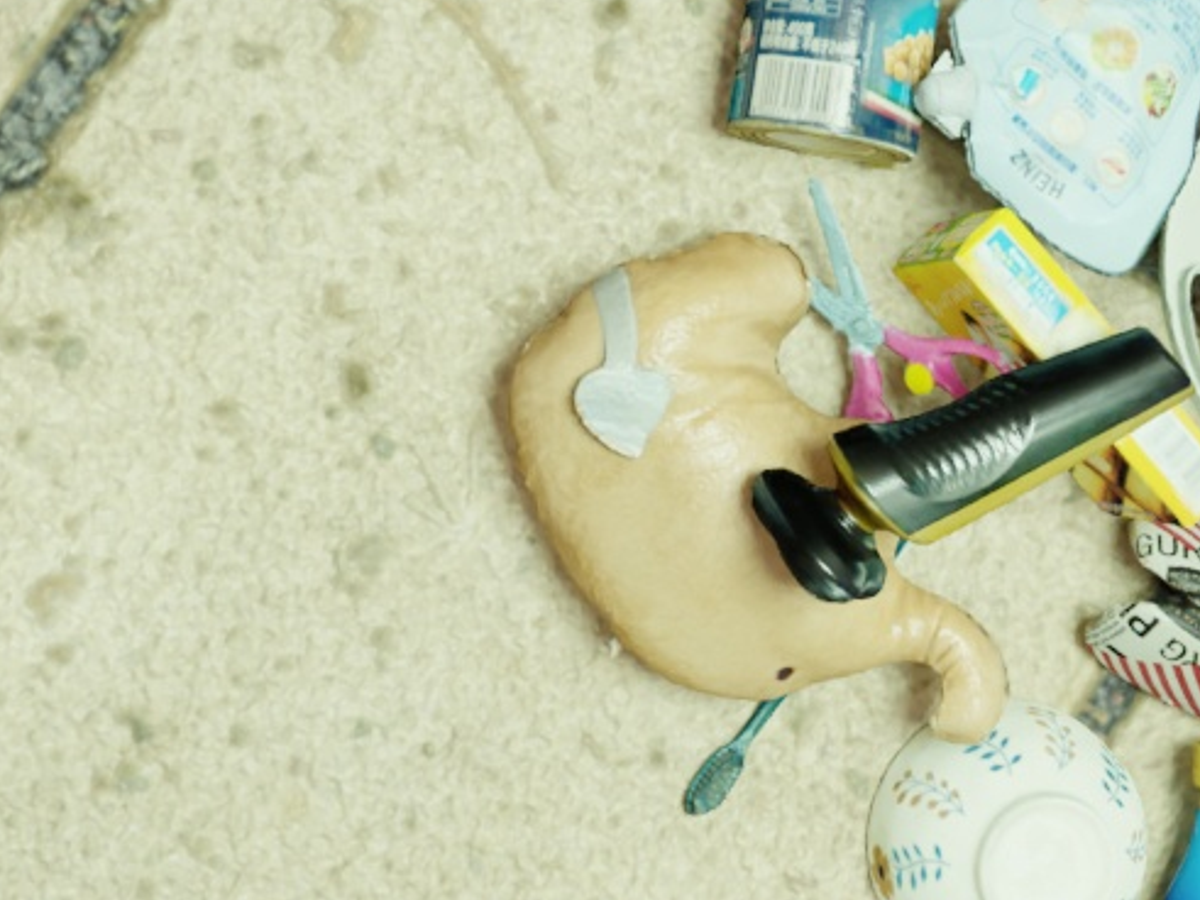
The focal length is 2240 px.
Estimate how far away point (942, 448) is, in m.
0.772
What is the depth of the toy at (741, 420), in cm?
84.6
